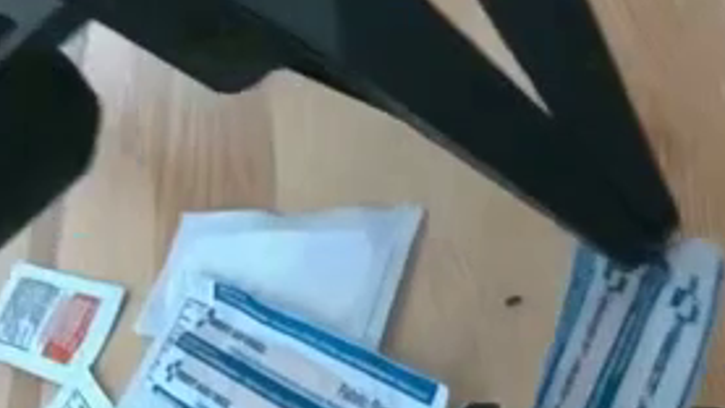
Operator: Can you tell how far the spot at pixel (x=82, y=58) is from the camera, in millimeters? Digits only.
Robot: 363
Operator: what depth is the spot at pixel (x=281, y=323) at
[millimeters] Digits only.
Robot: 216
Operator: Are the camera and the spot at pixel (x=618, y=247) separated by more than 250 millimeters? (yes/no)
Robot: No.
